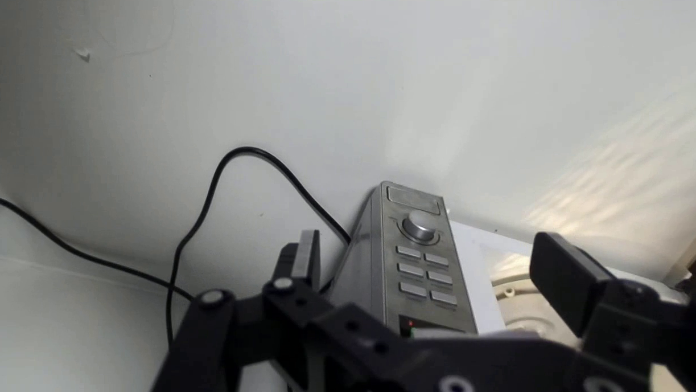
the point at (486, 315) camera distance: 359 millimetres
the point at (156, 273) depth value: 568 millimetres
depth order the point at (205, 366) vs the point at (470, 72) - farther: the point at (470, 72)
